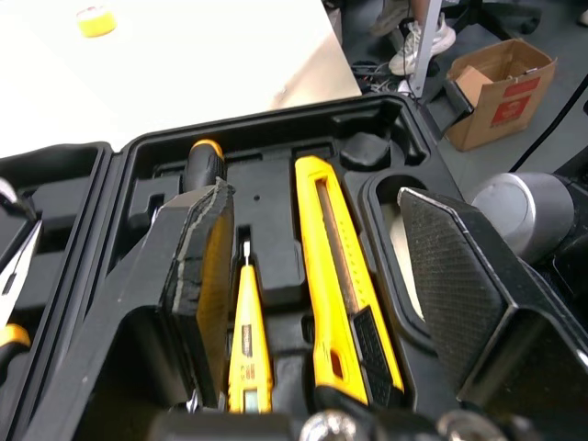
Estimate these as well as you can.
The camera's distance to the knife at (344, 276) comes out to 0.17 meters.
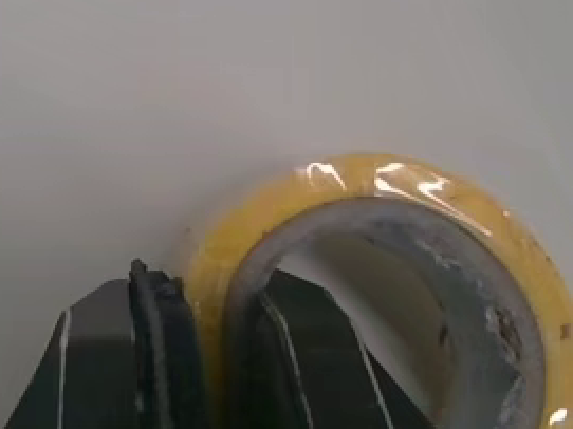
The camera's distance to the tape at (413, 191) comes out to 0.10 meters.
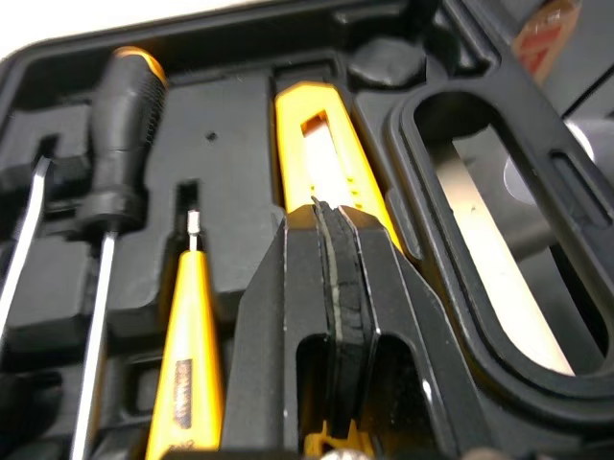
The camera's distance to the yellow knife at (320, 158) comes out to 0.12 meters.
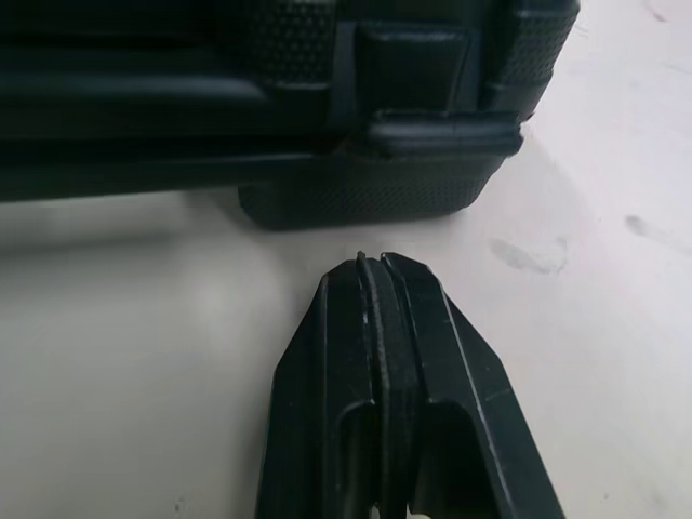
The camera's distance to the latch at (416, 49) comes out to 0.06 meters.
